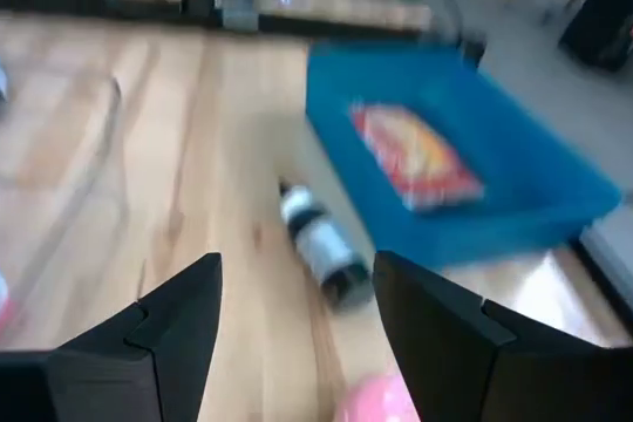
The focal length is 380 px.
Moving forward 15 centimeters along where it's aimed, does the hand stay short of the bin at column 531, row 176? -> Yes
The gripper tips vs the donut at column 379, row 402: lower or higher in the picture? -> In the picture, the gripper tips appear higher than the donut at column 379, row 402.
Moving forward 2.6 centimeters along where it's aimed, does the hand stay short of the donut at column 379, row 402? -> Yes
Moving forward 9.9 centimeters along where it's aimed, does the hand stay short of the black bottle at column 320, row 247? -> Yes
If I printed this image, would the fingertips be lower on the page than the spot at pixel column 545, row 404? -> No.
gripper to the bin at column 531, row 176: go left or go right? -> Right, no doubt.
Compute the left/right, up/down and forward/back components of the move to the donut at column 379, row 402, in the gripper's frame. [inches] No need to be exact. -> It's 2 inches right, 5 inches down and 2 inches forward in the gripper's frame.
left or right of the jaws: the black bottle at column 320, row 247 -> For the black bottle at column 320, row 247, it's right.
